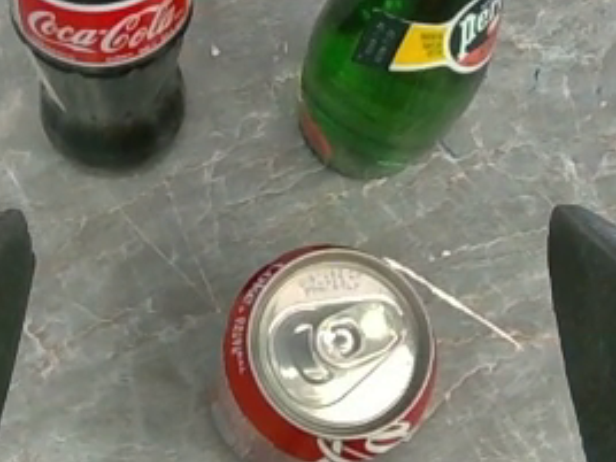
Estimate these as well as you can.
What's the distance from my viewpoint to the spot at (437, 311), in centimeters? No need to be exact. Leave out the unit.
39
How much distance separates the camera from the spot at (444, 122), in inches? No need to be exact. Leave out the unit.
14
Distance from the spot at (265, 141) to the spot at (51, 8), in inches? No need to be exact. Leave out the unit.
6
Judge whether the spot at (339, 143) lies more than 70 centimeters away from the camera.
Nope.
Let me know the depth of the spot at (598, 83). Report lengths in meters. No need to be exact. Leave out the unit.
0.43
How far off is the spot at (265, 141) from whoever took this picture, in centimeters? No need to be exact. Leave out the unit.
40
